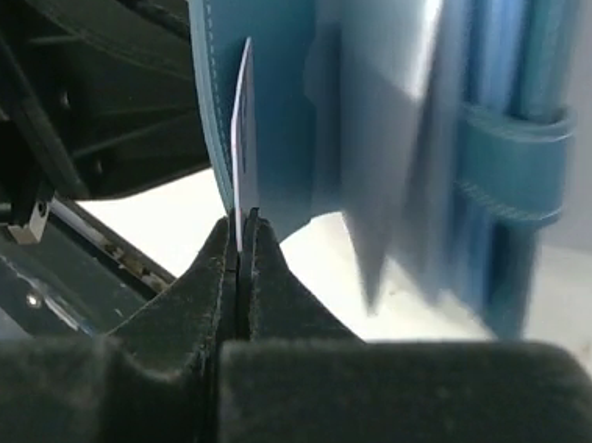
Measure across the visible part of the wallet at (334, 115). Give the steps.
Physical span ≈ 7.8 cm
Endpoints: (202, 119), (567, 110)
Apparent span = √((567 − 202)² + (119 − 110)²) = 365 px
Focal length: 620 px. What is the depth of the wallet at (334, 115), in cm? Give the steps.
Distance from the camera = focal length × physical span / apparent span = 620 × 7.8 / 365 = 13.2 cm
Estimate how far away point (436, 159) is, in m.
0.13
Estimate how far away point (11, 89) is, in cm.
15.4
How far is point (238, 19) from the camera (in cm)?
14.0
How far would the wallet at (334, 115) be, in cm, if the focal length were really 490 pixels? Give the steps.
Distance from the camera = focal length × physical span / apparent span = 490 × 7.8 / 365 = 10.5 cm
